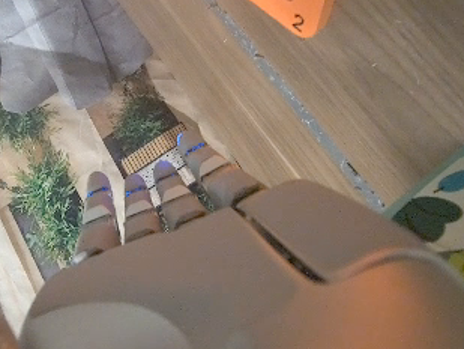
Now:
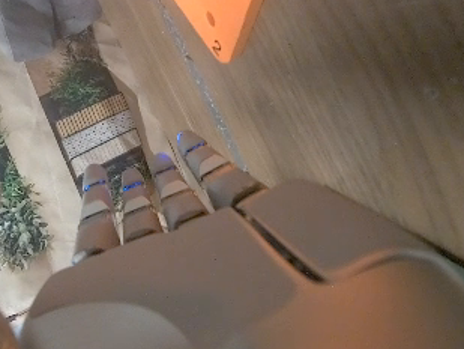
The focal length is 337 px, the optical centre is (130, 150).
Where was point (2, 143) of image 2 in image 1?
[72, 189]
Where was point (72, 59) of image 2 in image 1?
[130, 98]
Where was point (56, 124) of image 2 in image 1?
[121, 162]
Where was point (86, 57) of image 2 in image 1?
[143, 94]
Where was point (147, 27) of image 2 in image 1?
[206, 43]
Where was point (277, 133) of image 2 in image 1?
[386, 97]
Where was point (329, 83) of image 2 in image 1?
[459, 3]
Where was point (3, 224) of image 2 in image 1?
hidden
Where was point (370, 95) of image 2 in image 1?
out of view
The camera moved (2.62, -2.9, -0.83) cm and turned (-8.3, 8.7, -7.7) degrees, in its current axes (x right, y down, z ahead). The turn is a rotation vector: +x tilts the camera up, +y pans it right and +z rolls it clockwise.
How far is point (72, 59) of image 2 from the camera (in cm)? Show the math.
Same point in image 1: (130, 98)
Lens distortion: small, but non-square pixels can throw off triangulation
Depth ≈ 54.4 cm
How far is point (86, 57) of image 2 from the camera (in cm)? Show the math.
Same point in image 1: (143, 94)
Lens distortion: small, but non-square pixels can throw off triangulation
Depth ≈ 55.0 cm
